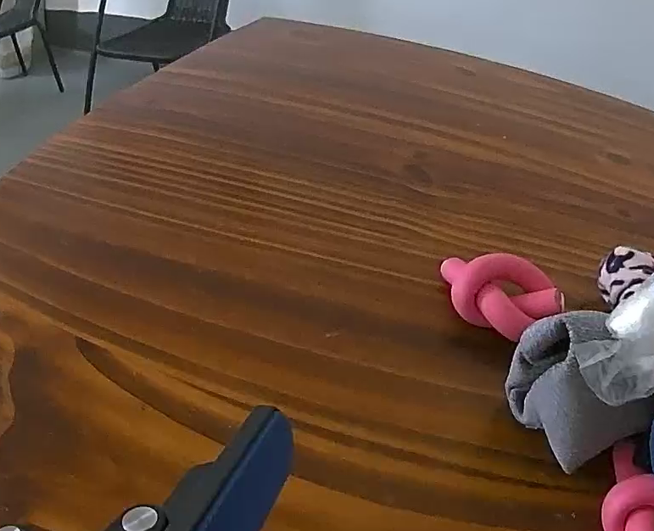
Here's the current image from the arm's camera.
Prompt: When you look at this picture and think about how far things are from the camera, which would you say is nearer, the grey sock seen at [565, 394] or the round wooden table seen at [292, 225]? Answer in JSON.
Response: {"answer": "grey sock"}

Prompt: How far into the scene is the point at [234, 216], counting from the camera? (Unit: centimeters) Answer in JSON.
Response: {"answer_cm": 33.9}

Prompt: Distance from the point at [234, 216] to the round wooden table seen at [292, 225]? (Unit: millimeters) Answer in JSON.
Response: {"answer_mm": 39}

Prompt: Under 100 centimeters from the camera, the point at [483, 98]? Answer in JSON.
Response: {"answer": true}

